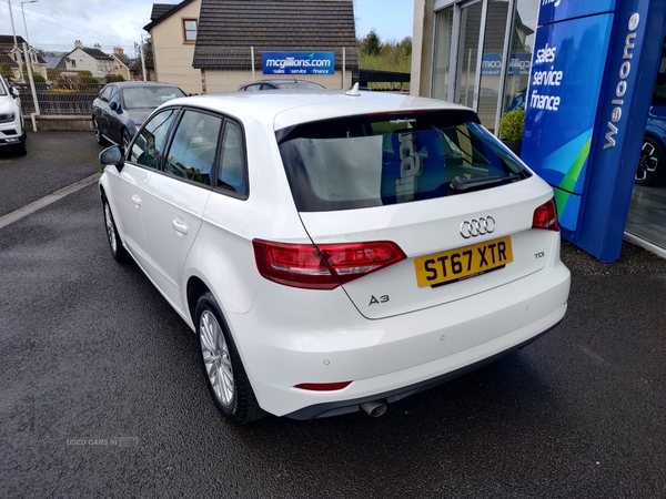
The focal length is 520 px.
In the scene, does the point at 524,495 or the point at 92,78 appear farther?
the point at 92,78

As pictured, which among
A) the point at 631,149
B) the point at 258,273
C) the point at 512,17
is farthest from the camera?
the point at 512,17

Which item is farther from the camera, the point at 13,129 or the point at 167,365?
the point at 13,129

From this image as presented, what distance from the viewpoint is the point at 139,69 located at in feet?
92.1

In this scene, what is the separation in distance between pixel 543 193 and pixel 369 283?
1155 mm

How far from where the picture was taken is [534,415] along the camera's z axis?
284 cm

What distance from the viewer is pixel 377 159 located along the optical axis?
2.40 m

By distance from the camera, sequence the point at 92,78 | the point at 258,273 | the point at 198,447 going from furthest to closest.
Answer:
the point at 92,78 > the point at 198,447 > the point at 258,273

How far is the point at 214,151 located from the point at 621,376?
2.76 metres

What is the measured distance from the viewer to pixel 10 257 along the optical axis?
5.45 m

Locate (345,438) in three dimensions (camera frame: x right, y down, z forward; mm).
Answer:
(66, 976, 2693)

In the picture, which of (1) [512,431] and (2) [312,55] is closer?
(1) [512,431]

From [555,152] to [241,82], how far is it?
23.1 meters

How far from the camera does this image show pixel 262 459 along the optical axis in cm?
254

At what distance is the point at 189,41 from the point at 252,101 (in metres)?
32.0

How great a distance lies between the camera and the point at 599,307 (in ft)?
13.4

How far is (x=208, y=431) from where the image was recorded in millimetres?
2742

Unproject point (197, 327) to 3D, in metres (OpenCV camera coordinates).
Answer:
(-0.76, 0.44, 2.92)

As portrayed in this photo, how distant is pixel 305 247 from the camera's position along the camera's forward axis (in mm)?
2074

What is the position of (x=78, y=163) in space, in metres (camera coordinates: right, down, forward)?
(-5.44, -1.84, 11.15)

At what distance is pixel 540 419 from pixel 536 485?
0.51 meters

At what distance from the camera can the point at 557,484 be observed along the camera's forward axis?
2.36 meters

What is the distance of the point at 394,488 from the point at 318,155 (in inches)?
60.4
